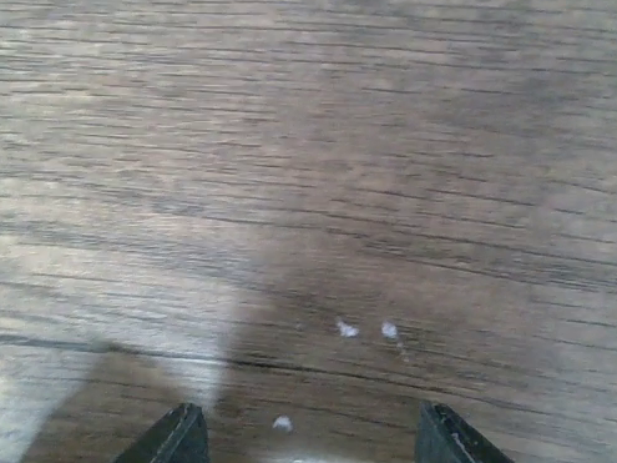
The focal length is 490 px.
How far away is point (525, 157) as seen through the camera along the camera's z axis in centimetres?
9.2

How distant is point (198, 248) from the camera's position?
4.00 inches

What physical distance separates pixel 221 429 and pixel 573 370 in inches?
2.89

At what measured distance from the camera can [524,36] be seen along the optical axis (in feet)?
0.299

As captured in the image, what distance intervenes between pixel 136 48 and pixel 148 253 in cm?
4.2

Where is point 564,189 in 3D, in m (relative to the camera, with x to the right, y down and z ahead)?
(0.048, -0.008, 0.092)

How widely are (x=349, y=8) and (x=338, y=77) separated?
0.043 feet

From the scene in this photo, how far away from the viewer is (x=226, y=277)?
0.101 metres

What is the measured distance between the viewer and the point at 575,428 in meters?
0.094

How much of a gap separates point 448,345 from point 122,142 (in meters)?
0.079

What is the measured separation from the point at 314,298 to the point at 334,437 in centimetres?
3.0

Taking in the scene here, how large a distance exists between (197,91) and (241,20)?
0.053 feet

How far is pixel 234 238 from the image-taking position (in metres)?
0.100

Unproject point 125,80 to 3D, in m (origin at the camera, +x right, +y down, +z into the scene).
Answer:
(-0.038, -0.031, 0.101)

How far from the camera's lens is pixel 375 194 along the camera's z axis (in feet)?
0.316

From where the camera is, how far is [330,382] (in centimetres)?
10.0

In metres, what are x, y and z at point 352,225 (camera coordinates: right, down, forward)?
(0.009, -0.001, 0.097)

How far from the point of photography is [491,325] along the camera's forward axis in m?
0.095
